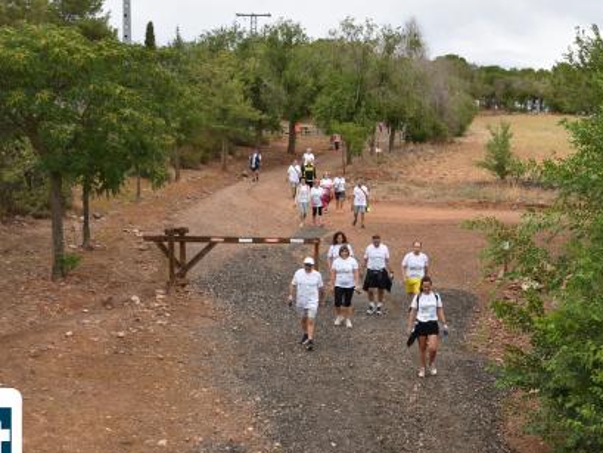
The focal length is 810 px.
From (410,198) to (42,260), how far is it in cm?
1751

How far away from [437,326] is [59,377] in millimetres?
5626

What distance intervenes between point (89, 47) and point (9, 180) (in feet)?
30.5

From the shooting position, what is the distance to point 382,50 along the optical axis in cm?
4614

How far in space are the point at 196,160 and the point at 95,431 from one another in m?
32.3

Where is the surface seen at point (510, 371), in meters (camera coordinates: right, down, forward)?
(2.17, 1.50, 8.34)

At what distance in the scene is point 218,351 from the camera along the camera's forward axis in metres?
13.9

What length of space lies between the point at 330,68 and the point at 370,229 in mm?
22520

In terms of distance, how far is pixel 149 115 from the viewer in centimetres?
1702

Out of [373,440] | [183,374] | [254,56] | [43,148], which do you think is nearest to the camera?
[373,440]

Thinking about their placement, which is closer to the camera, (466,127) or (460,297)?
(460,297)

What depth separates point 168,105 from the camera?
18.6 metres

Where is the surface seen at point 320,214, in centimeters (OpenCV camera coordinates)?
(64, -39, 2691)

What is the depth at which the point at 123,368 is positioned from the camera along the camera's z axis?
12611 millimetres

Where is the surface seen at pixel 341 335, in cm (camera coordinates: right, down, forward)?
(72, 197, 1461)

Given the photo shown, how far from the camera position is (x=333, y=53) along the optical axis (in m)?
46.8

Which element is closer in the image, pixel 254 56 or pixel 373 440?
pixel 373 440

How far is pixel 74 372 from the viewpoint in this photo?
12.1m

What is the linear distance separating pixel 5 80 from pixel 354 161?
31.7 meters

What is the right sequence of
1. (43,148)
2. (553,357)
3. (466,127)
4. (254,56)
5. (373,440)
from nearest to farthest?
(553,357) < (373,440) < (43,148) < (254,56) < (466,127)

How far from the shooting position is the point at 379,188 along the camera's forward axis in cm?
3613

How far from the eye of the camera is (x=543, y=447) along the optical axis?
10341mm

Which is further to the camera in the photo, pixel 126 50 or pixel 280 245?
pixel 280 245
